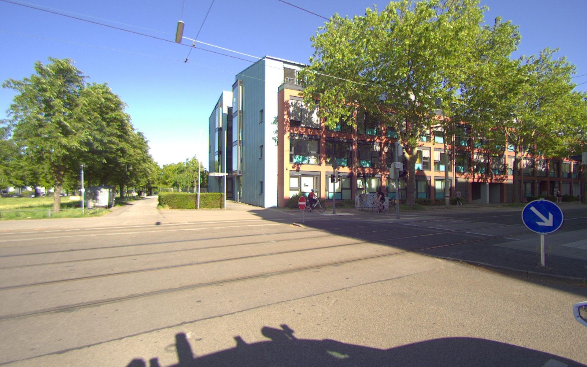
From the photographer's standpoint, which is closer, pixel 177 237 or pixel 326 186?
pixel 177 237

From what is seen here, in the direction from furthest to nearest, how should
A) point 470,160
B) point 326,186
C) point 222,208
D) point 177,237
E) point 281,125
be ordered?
point 470,160 > point 326,186 > point 281,125 > point 222,208 > point 177,237

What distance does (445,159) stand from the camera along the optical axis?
1444 inches

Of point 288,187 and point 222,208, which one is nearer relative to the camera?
point 222,208

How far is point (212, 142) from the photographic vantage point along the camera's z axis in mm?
46765

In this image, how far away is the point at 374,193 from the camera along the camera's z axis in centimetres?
2586

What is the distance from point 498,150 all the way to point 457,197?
45.0 feet

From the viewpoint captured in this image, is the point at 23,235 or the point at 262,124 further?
the point at 262,124

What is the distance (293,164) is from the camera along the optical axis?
2685cm

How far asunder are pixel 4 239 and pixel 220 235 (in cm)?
645

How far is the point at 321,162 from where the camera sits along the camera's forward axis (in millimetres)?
28260

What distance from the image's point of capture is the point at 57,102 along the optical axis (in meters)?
16.0

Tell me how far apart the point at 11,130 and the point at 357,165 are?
84.5ft

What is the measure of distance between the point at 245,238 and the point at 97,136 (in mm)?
14816

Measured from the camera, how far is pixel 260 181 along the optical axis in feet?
93.0

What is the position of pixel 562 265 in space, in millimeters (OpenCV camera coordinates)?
(4925, 1407, 5569)

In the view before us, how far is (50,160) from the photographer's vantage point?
18627 mm

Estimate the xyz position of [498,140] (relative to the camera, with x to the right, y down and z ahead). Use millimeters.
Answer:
(23232, -4998, 34417)

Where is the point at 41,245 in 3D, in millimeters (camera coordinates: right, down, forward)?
(-6621, 1496, 7845)

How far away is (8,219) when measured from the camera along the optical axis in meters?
14.8

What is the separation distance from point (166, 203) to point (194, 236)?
1585 cm

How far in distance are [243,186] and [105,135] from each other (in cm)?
1525

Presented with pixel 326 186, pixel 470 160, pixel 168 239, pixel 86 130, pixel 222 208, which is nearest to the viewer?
pixel 168 239
